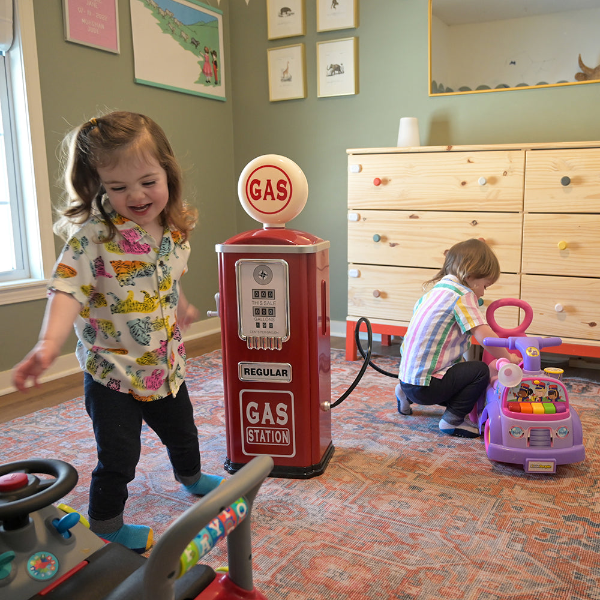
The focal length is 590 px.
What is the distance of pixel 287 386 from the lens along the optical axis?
169 cm

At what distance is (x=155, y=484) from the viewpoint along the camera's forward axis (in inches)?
66.7

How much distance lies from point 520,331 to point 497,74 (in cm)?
162

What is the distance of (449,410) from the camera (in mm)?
2020

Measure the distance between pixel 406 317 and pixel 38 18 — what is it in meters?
2.09

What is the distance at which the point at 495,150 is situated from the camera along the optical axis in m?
2.49

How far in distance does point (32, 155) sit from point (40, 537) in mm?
2139

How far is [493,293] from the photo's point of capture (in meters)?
2.56

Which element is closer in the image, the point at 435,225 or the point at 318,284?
the point at 318,284

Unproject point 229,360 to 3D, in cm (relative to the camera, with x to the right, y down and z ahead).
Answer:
(-20, 17, 171)

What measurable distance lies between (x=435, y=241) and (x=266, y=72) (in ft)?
5.46

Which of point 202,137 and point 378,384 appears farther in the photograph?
point 202,137

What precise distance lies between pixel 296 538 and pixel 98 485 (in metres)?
0.48

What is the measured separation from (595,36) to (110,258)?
252cm

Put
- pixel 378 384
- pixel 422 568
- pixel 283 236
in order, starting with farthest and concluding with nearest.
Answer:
pixel 378 384 → pixel 283 236 → pixel 422 568

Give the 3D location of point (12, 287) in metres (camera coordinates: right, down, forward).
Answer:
(-1.24, -0.06, 2.55)

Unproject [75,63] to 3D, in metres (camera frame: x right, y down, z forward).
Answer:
(-1.04, -1.09, 2.73)

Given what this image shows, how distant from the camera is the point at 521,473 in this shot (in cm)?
172

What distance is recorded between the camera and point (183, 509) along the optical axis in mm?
1543

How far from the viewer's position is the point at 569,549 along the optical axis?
1.33 metres

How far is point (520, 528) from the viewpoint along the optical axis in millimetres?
1422

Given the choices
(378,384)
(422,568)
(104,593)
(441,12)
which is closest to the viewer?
(104,593)

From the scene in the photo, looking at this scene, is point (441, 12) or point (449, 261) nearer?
point (449, 261)
